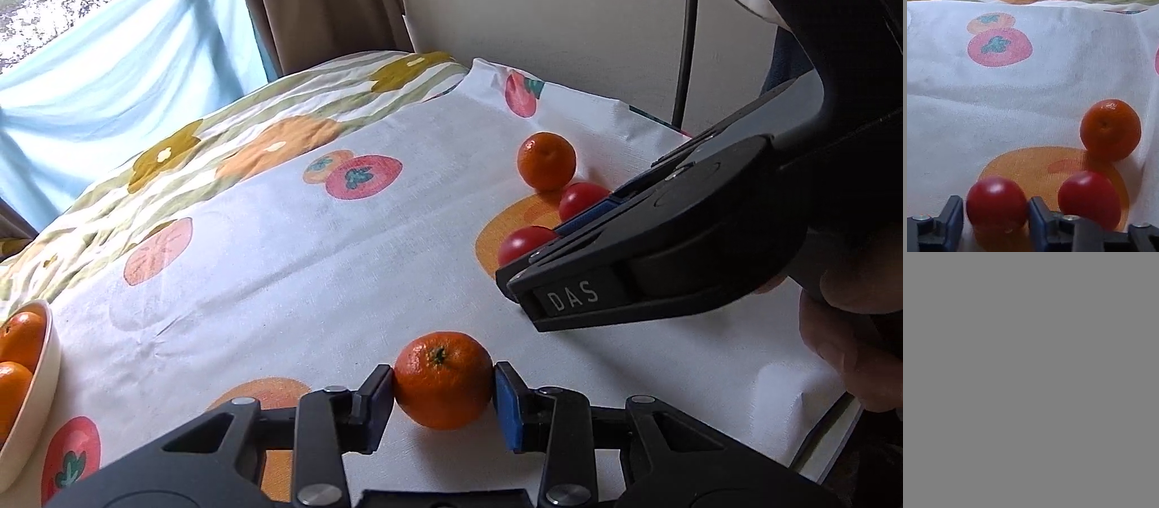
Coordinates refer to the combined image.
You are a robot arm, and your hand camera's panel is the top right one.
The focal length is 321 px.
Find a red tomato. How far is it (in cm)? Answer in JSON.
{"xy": [997, 205], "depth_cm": 14.0}
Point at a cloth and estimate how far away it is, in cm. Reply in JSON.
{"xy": [924, 104], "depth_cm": 23.9}
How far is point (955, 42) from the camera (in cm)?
29.5
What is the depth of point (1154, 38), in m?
0.265
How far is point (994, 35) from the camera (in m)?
0.296
